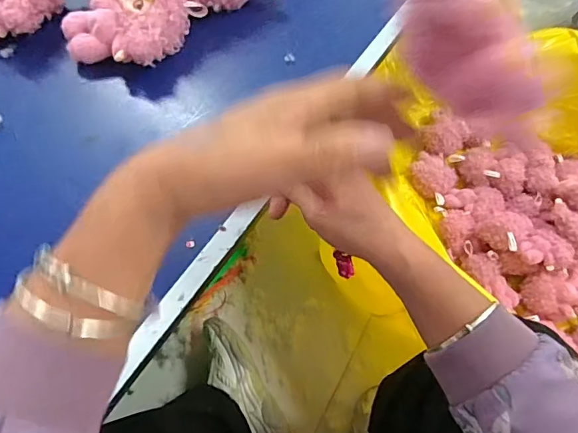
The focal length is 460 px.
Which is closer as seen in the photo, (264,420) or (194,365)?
(264,420)

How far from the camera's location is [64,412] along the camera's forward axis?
0.227 meters

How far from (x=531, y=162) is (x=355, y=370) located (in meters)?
0.587

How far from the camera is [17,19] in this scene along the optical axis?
1.536ft

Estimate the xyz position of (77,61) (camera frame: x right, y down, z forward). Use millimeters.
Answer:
(-225, -166, 486)

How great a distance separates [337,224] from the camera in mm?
359

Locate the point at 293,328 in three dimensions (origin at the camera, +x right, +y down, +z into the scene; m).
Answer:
(0.011, 0.219, 0.906)

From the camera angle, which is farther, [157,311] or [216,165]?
[157,311]

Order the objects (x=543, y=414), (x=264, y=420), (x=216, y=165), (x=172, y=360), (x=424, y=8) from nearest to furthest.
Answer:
(x=216, y=165) → (x=424, y=8) → (x=543, y=414) → (x=264, y=420) → (x=172, y=360)

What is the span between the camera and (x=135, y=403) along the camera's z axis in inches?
33.44

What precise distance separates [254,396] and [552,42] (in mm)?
954

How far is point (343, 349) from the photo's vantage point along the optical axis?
892mm

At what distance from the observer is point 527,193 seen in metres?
0.973

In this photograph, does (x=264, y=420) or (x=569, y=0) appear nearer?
(x=264, y=420)

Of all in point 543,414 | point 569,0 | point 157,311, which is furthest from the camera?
point 569,0

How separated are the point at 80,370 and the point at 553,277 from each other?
0.906 meters

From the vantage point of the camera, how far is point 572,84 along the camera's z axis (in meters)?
0.972

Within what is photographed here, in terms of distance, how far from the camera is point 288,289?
36.97 inches

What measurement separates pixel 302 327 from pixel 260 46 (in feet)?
1.888

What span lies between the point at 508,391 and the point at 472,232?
66.5 cm

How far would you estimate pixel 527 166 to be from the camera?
984 mm

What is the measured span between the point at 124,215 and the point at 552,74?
1.061 metres

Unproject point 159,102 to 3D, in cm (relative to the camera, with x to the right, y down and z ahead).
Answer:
(-13.8, -12.2, 48.5)
